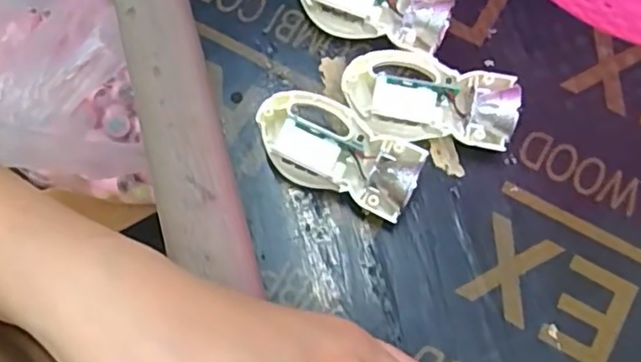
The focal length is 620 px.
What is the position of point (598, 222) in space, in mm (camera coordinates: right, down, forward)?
(109, 16, 249)

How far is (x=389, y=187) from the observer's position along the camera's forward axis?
0.235 m

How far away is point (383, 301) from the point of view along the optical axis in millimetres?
240

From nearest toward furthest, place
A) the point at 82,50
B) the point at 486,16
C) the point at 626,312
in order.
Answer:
the point at 626,312
the point at 486,16
the point at 82,50

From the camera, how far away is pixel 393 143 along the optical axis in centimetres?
23.9

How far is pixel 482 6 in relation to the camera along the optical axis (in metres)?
0.275

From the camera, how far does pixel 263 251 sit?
24.4 centimetres

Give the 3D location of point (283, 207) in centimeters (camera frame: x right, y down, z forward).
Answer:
(-1.5, 1.1, 25.0)

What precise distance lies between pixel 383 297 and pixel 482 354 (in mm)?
42

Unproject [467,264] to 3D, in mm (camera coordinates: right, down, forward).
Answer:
(57, 32, 244)

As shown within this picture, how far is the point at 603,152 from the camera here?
256 mm

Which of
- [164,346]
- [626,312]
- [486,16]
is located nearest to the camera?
[164,346]

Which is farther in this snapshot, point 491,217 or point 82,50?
point 82,50

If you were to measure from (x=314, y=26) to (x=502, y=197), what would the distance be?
0.107 meters

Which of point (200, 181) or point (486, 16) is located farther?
point (486, 16)

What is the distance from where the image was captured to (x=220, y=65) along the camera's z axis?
26.6 centimetres

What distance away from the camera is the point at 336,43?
268 millimetres

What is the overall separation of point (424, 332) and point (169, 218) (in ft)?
0.353

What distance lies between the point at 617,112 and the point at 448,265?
95 mm

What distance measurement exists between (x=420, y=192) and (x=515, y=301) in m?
0.055

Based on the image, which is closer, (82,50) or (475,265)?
(475,265)

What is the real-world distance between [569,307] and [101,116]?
656 millimetres

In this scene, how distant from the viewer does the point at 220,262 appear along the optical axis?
0.232 meters
